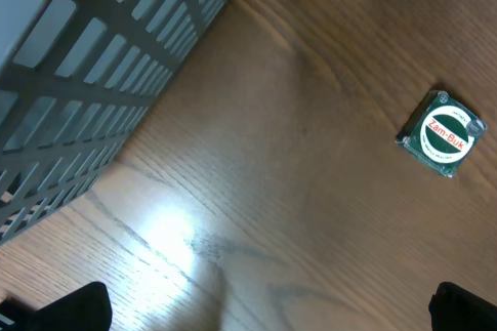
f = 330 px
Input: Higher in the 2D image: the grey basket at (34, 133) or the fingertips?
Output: The grey basket at (34, 133) is higher in the 2D image.
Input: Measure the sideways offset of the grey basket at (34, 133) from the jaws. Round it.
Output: It's 0.10 meters to the left.
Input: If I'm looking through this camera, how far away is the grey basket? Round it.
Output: Close to 0.15 meters.
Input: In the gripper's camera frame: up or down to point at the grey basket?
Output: Up.
